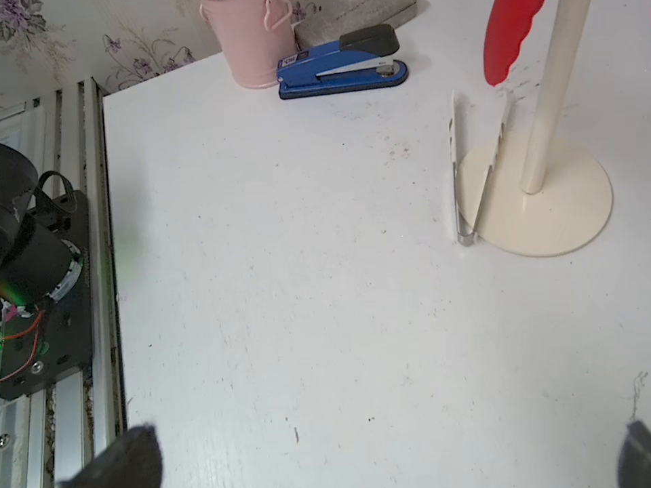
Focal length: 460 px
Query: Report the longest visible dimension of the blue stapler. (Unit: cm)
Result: Maybe 13 centimetres.
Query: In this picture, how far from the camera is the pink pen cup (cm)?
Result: The camera is 50 centimetres from the pink pen cup.
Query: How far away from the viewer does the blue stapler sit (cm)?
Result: It's about 54 centimetres away.
